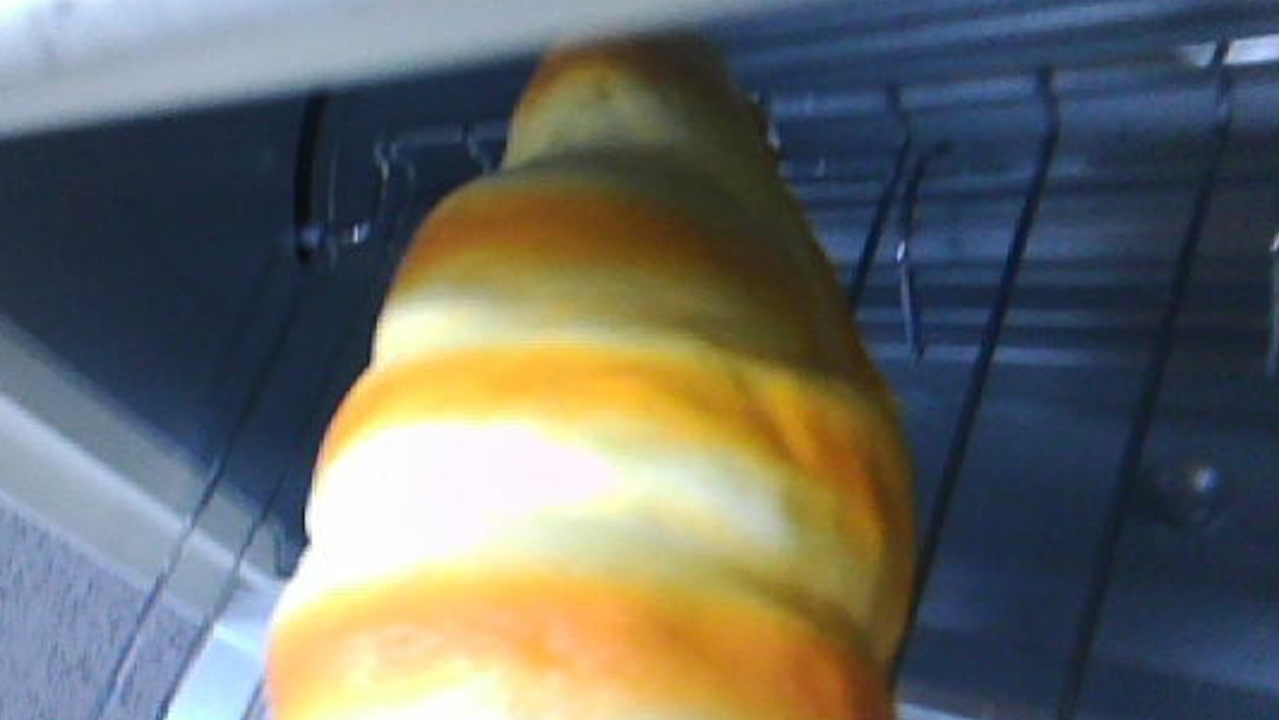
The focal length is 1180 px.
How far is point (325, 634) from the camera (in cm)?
9.4
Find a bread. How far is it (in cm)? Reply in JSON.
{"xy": [593, 582], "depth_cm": 8.9}
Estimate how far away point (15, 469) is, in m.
0.24
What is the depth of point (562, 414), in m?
0.10
